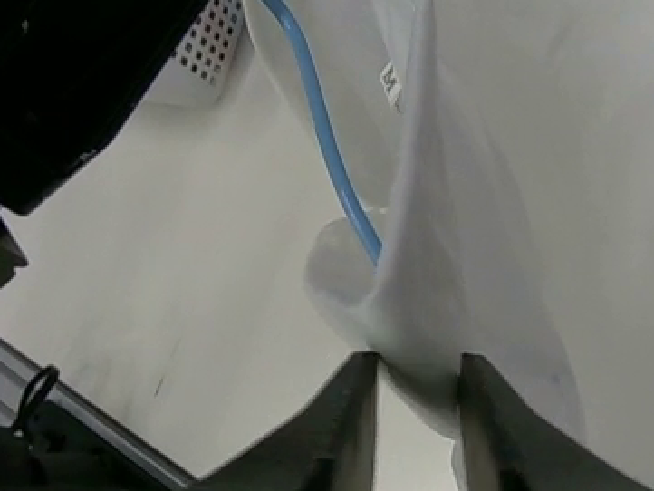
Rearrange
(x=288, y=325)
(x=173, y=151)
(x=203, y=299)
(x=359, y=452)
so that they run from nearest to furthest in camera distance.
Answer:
1. (x=359, y=452)
2. (x=288, y=325)
3. (x=203, y=299)
4. (x=173, y=151)

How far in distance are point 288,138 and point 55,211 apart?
27.0 cm

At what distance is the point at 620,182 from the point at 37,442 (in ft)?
1.661

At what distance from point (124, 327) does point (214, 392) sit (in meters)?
0.118

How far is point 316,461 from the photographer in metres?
0.090

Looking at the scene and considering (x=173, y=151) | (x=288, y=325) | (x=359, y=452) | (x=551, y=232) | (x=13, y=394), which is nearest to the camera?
(x=359, y=452)

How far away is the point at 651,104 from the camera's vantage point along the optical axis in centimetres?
39.9

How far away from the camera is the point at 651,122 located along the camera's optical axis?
15.61 inches

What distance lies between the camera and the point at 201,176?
0.596 metres

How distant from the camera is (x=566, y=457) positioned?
8.7 centimetres

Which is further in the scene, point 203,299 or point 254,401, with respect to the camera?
point 203,299

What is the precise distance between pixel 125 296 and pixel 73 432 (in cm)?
11.7

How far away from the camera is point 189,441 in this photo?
546mm

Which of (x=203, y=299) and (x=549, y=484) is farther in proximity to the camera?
(x=203, y=299)

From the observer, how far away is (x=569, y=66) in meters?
0.433

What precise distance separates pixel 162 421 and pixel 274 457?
1.639ft

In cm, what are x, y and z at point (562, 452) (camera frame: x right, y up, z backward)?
(3.1, -2.7, -8.9)

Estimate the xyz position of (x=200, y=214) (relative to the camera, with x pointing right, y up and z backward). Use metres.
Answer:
(-0.099, 0.024, -0.588)

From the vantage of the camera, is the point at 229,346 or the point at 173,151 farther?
the point at 173,151

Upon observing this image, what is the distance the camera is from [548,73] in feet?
1.446

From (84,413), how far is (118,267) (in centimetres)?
12.5

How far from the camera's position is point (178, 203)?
1.986 ft

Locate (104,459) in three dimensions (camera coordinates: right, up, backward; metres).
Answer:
(-0.172, -0.167, -0.572)
